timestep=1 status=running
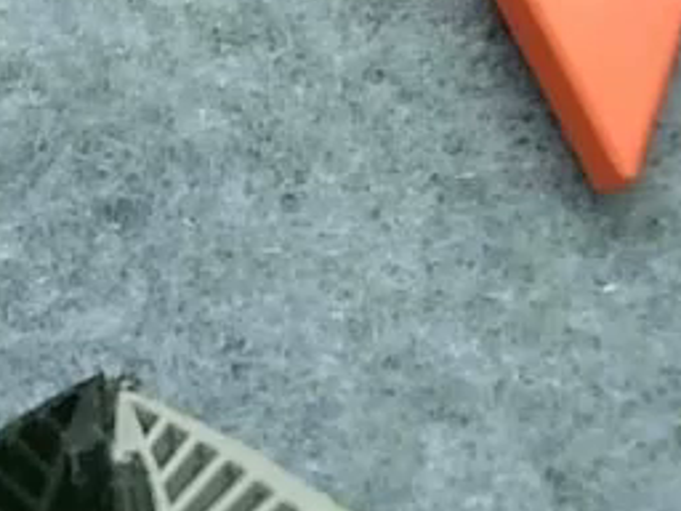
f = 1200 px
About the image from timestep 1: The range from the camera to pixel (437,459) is 0.133 metres.
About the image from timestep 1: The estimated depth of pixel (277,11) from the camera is 0.136 metres.
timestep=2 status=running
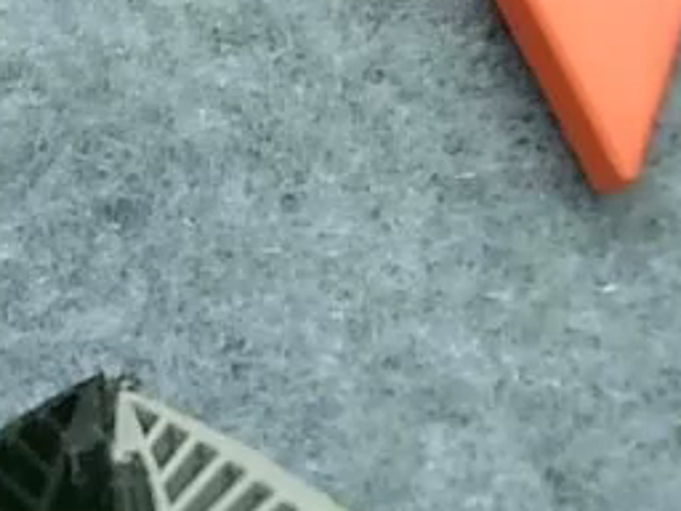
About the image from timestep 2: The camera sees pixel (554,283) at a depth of 0.137 metres.
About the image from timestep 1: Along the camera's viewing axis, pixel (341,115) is 0.136 metres out.
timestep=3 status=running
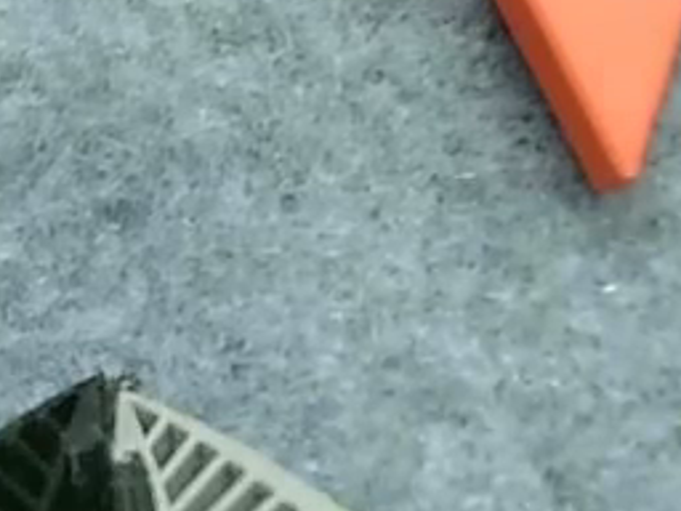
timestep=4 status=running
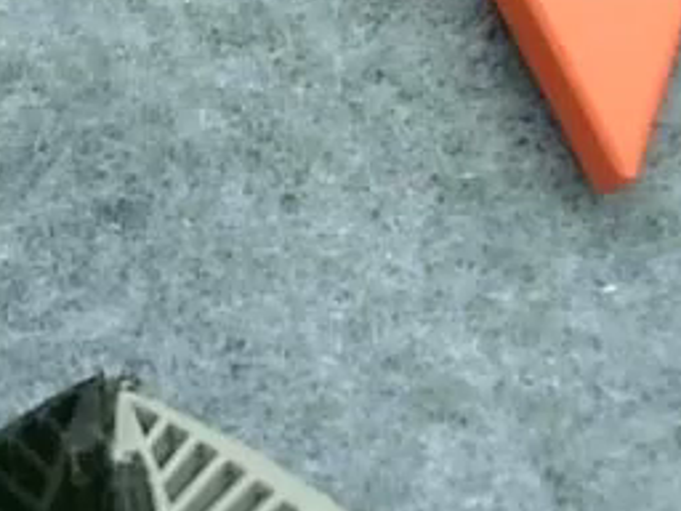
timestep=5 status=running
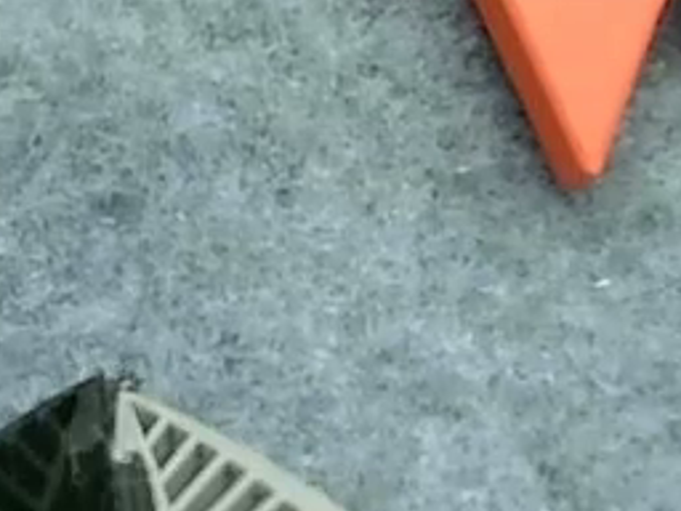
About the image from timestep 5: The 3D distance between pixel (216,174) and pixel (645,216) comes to 0.047 metres.
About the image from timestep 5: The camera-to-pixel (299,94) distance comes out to 0.136 metres.
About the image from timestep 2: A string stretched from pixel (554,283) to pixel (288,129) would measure 0.034 metres.
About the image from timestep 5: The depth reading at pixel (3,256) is 0.131 metres.
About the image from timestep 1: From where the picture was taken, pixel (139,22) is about 0.135 metres away.
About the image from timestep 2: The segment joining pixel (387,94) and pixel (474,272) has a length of 0.022 metres.
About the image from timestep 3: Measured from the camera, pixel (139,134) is 0.134 metres away.
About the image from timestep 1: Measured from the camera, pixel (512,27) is 0.133 metres away.
